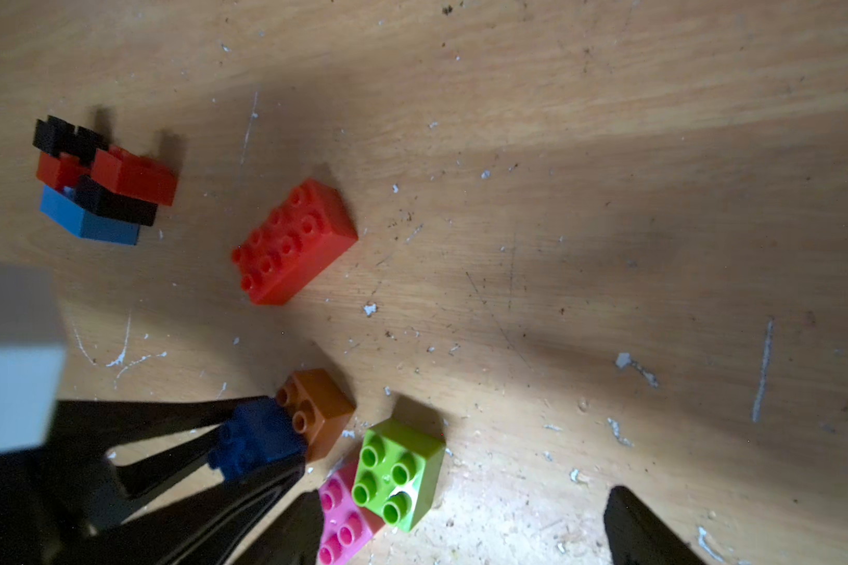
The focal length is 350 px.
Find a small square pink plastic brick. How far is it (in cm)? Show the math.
Location: (352, 523)
Endpoints: (319, 488), (370, 539)
Apparent size = √((370 − 319)² + (539 − 488)²) = 72 px
Actual size ≈ 3.1 cm
Distance = focal length × actual size / apparent size = 350 × 3.1 / 72 = 15.1 cm
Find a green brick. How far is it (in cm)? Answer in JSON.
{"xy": [401, 456], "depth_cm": 14.7}
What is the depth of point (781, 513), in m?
0.113
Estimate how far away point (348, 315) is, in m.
0.184
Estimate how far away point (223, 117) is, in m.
0.226
